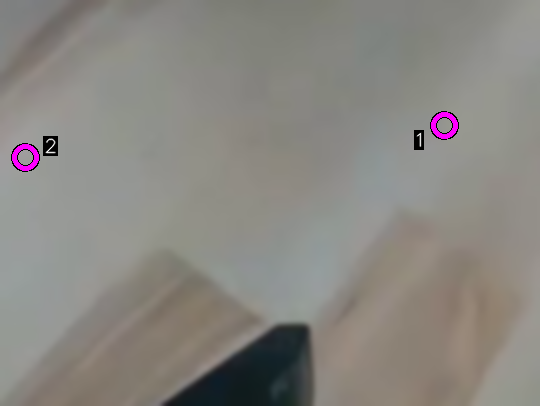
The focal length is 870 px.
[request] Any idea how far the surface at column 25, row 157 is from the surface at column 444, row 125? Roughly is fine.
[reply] ~5 in
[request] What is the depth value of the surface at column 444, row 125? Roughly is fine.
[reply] ~10 in
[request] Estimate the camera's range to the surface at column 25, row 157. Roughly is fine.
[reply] ~9 in
